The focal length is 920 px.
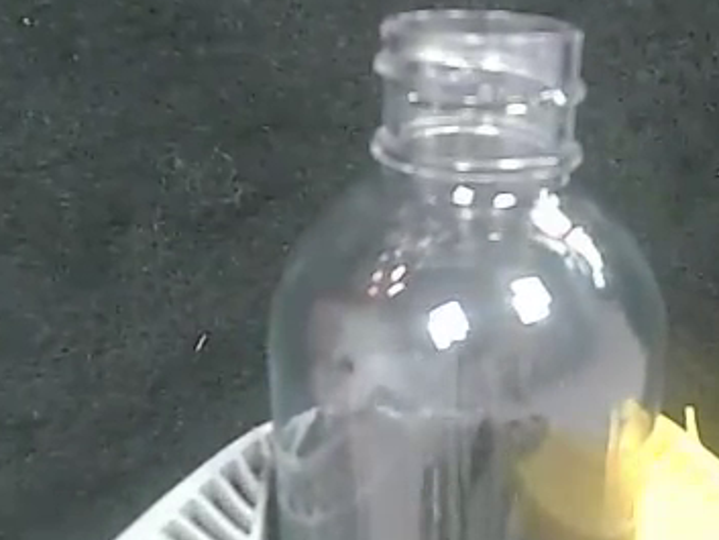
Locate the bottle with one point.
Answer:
(465,322)

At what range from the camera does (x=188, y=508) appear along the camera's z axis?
0.107m

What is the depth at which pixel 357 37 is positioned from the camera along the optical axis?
18.8cm

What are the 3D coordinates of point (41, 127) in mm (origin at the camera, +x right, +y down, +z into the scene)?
(-57, -26, 177)

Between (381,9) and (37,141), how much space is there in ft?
0.232

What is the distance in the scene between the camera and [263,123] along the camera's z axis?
183 mm

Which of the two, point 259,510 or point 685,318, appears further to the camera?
point 685,318

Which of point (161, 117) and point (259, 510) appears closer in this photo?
point (259, 510)

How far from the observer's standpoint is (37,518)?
165 mm

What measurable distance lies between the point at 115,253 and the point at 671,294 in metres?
0.111

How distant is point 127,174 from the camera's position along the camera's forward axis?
0.584ft

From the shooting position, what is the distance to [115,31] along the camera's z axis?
18.2 centimetres

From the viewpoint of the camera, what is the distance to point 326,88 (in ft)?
0.610

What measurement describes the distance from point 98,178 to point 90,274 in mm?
18

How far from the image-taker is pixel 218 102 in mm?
182

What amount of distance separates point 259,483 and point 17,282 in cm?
8.1

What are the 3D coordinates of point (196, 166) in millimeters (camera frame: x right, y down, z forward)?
(-30, -19, 180)
